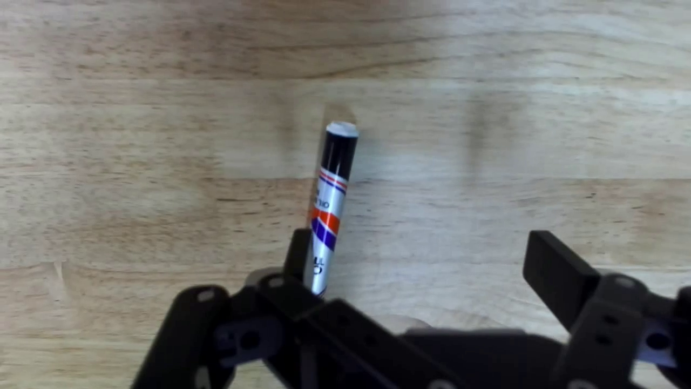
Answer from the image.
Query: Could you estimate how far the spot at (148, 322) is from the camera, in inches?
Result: 10 inches.
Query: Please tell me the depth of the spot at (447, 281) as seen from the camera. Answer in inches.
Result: 9 inches.
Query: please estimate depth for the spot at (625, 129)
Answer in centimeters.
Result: 20 centimeters.
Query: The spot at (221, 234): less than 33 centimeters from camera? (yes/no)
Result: Yes.
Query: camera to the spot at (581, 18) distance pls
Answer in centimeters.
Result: 18 centimeters.
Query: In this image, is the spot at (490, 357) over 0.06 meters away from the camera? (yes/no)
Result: Yes.
